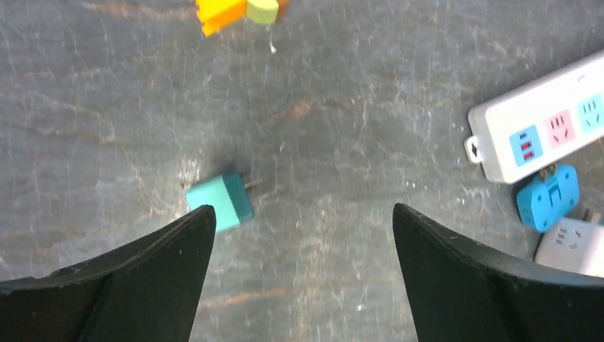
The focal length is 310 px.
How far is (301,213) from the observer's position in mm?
283

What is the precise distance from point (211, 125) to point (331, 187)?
0.393ft

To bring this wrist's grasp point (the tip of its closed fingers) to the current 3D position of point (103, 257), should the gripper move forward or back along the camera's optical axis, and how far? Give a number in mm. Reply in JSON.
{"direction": "back", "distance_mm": 64}

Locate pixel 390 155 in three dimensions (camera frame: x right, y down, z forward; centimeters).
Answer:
(8.1, -1.6, 29.7)

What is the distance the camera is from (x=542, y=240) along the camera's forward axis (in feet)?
1.11

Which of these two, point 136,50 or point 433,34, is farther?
point 433,34

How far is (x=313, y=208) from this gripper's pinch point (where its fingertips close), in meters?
0.14

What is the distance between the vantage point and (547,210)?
0.32 metres

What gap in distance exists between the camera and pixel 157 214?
25.7 centimetres

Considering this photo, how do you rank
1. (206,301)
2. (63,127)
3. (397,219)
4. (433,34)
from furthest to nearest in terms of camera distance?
1. (433,34)
2. (206,301)
3. (63,127)
4. (397,219)

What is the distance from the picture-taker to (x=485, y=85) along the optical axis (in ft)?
1.03

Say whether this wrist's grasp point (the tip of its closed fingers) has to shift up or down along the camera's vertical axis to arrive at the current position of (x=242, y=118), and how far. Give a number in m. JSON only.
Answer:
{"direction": "up", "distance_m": 0.065}

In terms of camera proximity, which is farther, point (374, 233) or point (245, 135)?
point (374, 233)

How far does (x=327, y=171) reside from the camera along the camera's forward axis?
285 millimetres

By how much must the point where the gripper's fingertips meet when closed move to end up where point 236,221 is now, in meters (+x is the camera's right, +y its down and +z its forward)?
(-0.054, 0.021, 0.096)

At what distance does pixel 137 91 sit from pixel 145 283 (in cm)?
20.9

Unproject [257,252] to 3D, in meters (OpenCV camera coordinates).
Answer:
(-0.045, 0.073, 0.278)

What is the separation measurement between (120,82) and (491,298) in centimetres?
27.8

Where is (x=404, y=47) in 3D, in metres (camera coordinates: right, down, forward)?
(0.092, -0.118, 0.291)

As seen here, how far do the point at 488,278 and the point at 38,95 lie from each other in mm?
307

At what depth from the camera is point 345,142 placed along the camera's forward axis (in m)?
0.29

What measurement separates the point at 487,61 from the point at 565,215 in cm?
20.2

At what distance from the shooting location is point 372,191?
296 mm

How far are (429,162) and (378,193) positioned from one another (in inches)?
2.45

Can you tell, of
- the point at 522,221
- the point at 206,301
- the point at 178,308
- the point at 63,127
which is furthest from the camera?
the point at 522,221

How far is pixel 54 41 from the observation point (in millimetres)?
232

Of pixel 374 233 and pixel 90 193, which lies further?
pixel 374 233
